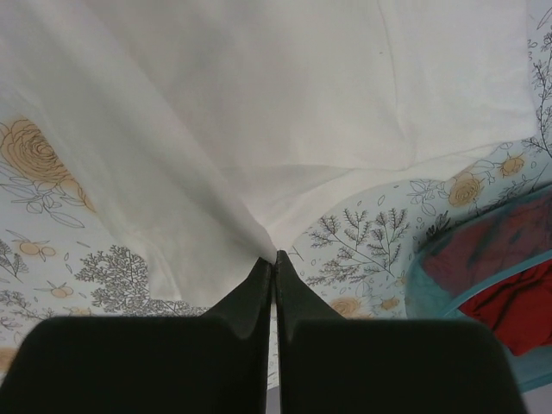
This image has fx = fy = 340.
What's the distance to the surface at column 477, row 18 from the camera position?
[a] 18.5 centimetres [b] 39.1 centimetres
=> a
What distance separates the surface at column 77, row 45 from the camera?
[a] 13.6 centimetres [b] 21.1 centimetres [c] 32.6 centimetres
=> a
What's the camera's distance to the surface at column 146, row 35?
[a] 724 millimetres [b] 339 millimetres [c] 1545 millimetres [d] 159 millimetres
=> d
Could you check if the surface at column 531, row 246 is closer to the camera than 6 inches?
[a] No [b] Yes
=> a
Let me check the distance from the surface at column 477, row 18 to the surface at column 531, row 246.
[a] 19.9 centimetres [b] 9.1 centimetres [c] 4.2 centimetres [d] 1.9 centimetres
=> a
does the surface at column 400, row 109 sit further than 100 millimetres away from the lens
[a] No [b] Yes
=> b
